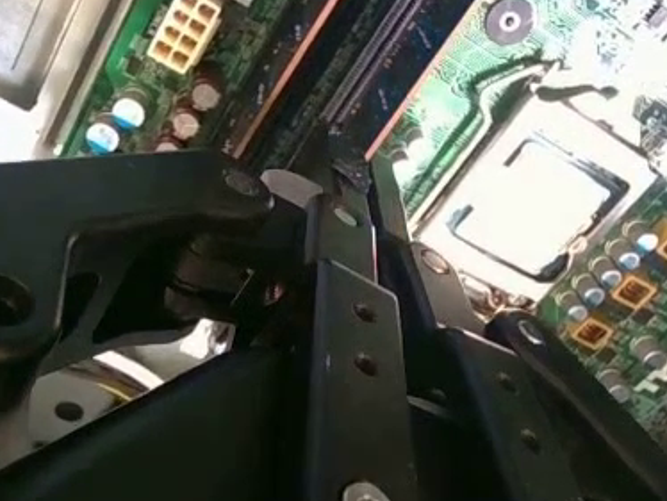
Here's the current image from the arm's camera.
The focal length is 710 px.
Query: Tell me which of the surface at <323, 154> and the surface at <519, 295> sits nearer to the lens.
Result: The surface at <323, 154>
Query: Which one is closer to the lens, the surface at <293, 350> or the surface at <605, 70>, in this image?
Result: The surface at <293, 350>
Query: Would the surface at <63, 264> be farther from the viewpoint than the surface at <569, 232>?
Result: Nope
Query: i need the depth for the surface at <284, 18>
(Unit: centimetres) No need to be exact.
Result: 16 centimeters
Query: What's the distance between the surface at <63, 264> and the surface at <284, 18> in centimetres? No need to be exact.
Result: 10 centimeters
